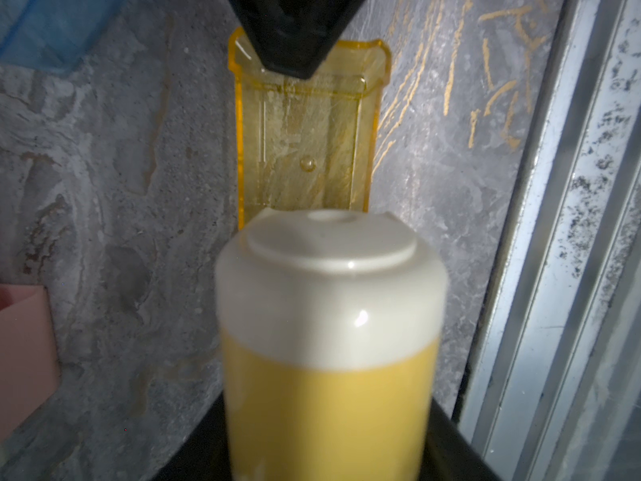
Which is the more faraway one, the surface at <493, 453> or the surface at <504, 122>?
the surface at <493, 453>
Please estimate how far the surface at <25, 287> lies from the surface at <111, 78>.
~0.098 m
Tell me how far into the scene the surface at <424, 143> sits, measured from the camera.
~0.113 m
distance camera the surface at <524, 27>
~0.102 m
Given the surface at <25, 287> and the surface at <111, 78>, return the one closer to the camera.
the surface at <111, 78>
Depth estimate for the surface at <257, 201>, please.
~0.119 m
